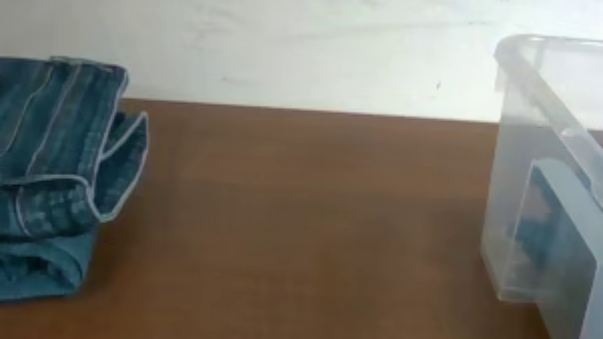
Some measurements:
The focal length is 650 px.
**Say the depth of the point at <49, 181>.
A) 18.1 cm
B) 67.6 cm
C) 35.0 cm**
C)

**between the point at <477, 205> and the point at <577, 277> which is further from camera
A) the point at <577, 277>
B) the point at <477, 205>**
B)

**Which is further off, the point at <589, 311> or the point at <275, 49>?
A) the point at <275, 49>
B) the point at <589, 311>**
A)

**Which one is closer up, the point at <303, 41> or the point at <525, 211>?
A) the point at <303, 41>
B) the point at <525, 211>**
B)

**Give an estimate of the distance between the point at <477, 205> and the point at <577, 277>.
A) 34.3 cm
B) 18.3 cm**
B)

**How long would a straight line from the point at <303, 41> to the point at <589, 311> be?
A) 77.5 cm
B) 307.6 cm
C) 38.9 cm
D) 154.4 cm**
C)

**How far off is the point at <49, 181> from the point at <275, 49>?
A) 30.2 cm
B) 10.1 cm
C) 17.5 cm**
A)

